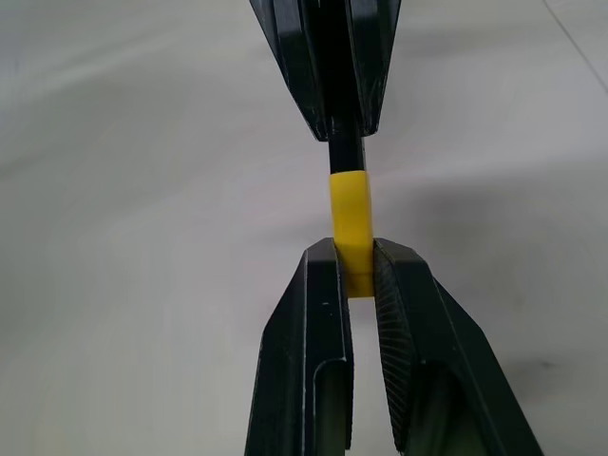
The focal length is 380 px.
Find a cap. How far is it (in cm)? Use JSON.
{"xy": [349, 210], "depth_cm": 9.2}
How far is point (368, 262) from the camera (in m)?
0.09
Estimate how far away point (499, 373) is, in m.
0.06
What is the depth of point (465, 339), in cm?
6.3
